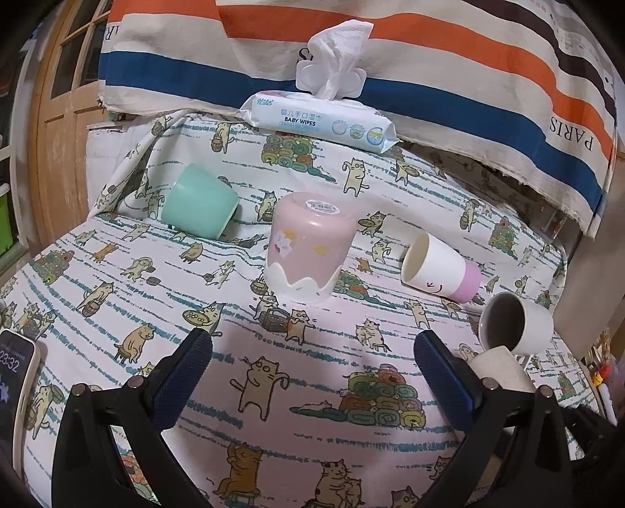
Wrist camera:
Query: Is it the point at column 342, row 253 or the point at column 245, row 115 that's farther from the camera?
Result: point at column 245, row 115
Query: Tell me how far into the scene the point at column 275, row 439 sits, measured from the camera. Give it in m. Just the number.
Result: 0.122
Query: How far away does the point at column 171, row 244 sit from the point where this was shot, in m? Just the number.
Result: 0.271
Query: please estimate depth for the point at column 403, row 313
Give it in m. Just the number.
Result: 0.268
